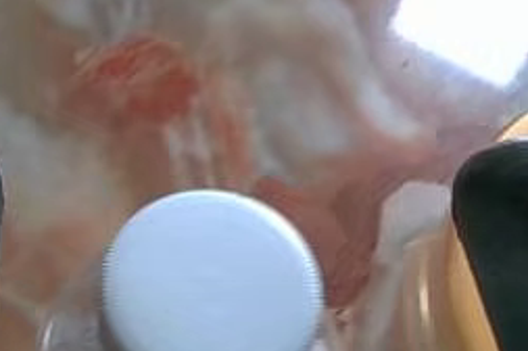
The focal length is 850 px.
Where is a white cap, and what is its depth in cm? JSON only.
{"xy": [213, 283], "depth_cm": 10.0}
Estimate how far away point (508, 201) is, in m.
0.092
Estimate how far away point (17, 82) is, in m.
0.285
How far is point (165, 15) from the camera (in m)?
0.305
